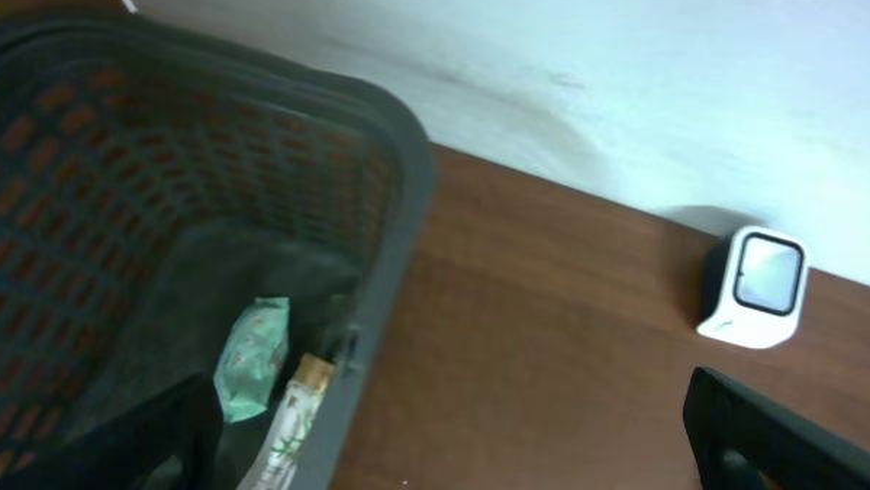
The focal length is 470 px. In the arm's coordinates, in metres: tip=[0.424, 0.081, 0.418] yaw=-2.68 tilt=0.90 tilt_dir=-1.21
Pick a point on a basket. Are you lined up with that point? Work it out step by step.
Basket: pixel (212, 171)
Where the gripper would land if lowered vertically: (405, 439)
Gap right in the picture ≈ -0.192 m
Gap up in the picture ≈ 0.222 m
Picture right, in the arm's axes = (cos(yaw), sin(yaw)) = (cos(-2.68), sin(-2.68)) = (-0.895, -0.445)
Picture up, in the arm's axes = (-sin(yaw), cos(yaw)) = (0.445, -0.895)
Move = gap right * picture right + gap up * picture up = -0.192 * (-0.895, -0.445) + 0.222 * (0.445, -0.895) = (0.271, -0.113) m
Goal = tip + move = (0.424, 0.081) + (0.271, -0.113) = (0.695, -0.032) m
Distance to move = sqrt(0.271^2 + (-0.113)^2) = 0.294 m
Lined up (within 0.02 m)? 0.294 >= 0.02, so no
